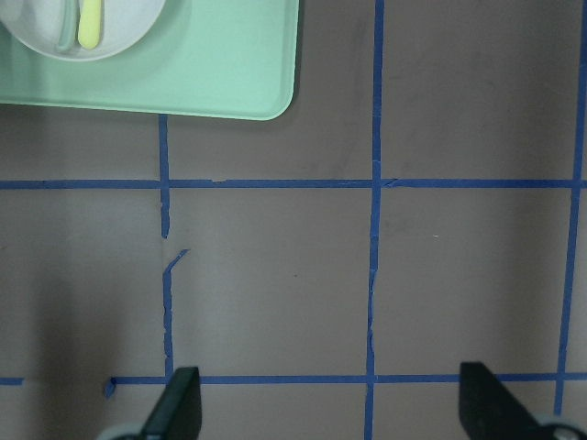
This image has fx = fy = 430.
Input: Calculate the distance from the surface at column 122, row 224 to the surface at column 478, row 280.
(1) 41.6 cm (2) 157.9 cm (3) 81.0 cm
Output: 1
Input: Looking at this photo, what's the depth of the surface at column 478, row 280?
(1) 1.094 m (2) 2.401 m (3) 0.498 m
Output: 3
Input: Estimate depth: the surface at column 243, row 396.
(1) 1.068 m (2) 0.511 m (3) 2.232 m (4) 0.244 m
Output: 2
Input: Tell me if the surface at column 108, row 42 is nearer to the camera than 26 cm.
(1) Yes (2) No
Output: 2
